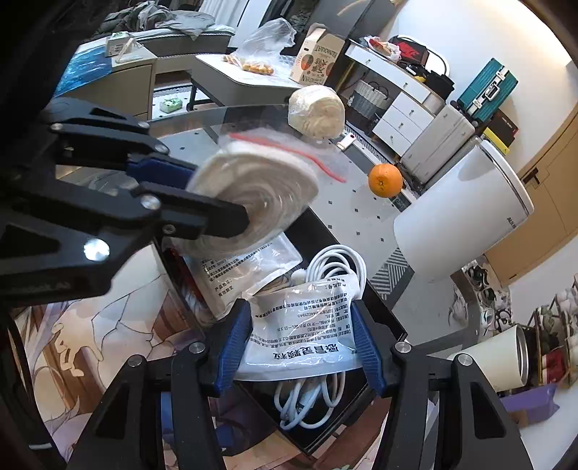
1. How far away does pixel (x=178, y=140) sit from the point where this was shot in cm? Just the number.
26.1
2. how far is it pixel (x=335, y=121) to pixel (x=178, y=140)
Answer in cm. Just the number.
29.5
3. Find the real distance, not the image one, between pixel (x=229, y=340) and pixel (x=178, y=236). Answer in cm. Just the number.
4.6
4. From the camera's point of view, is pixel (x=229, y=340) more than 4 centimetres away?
yes
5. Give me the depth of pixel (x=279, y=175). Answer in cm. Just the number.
9.2
